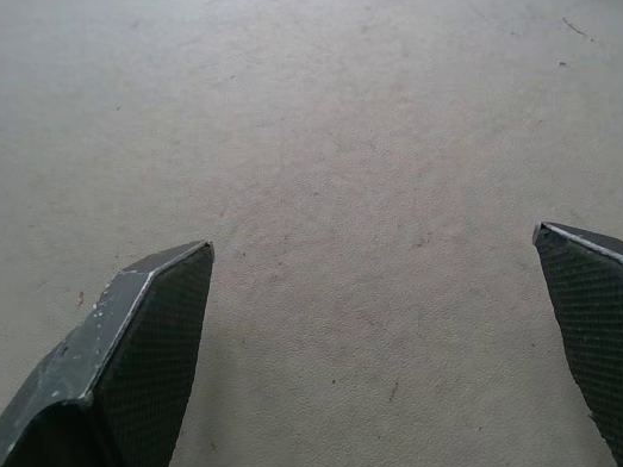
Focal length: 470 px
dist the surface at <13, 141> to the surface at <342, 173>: 10.5 centimetres
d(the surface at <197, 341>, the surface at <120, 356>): 2.6 centimetres
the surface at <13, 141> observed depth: 15.1 centimetres
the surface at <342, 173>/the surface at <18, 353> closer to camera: the surface at <18, 353>
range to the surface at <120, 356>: 6.4 centimetres
